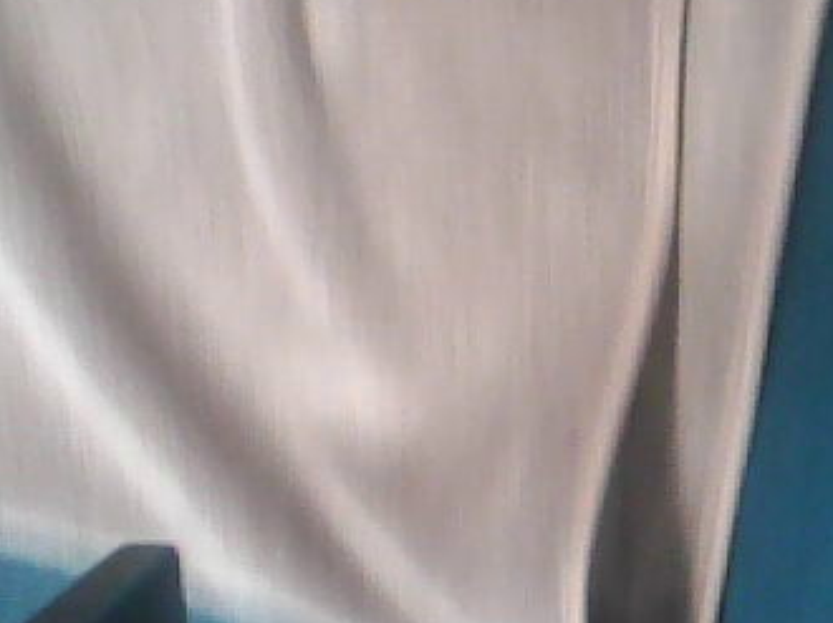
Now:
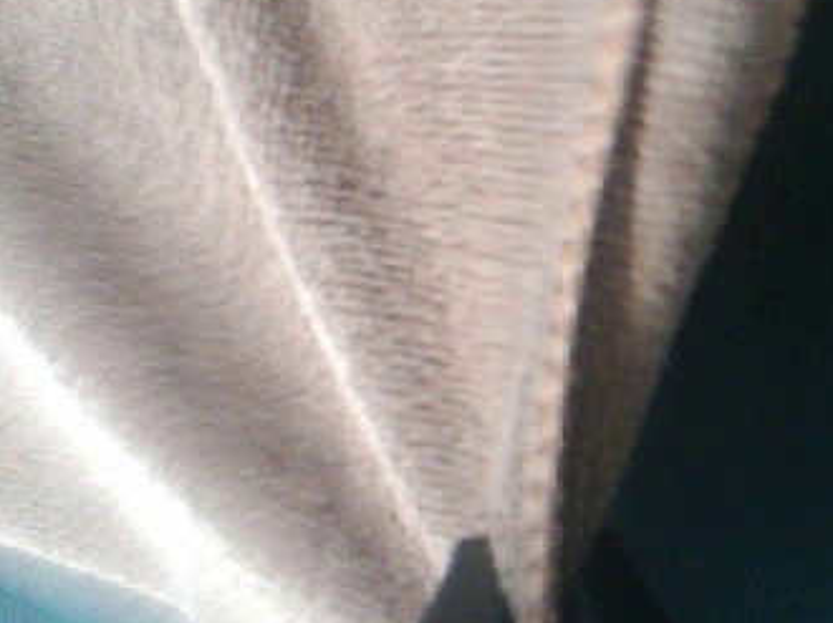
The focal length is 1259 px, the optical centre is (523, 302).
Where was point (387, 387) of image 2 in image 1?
[402, 550]
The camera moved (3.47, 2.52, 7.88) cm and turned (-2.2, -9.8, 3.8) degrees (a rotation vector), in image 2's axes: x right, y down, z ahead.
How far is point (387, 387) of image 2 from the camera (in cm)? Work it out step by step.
Match in image 1: (402, 550)
Lens distortion: small
Without the rotation = (402, 550) rotated by (2.2, 9.8, -3.8) degrees = (633, 500)
Parallax in x = 633 - 387 = 246 px
Pixels from centre = 633 - 523 = 110 px
Depth = (focal length · move right - pixels from centre · move ahead) / parallax = (1259 · 3.47 - 110 · 7.88) / 246 = (4368.73 - 866.8) / 246 = 3501.93 / 246 = 14.2 cm
